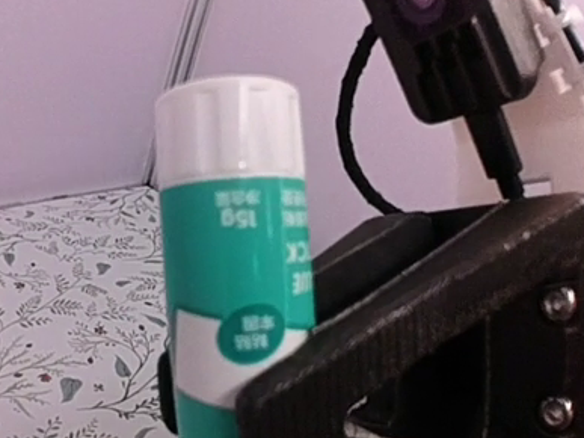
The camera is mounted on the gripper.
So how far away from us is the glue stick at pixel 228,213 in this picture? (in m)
Close to 0.067 m.

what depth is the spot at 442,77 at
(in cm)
The depth is 11.9 cm.

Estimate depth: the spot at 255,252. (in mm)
Maybe 68 mm.

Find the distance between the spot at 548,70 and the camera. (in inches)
It's 4.8 in away.

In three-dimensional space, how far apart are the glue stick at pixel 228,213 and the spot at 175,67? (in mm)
That's roughly 902 mm.

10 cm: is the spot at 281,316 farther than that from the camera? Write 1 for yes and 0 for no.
0

